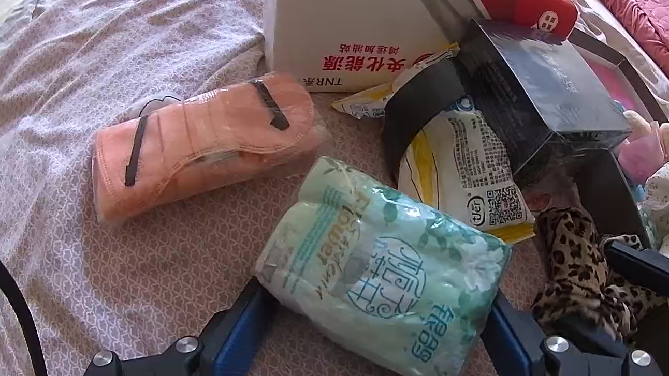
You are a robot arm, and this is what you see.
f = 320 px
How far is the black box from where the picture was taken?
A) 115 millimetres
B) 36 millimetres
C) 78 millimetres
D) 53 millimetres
A

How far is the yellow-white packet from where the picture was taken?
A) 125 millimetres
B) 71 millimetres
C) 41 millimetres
A

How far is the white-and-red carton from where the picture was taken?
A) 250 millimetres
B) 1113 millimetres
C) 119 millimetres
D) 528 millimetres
C

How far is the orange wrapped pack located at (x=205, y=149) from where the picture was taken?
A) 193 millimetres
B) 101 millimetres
B

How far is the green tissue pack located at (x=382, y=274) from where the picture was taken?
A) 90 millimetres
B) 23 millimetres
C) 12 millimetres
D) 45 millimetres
A

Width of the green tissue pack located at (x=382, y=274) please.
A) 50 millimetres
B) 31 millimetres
A

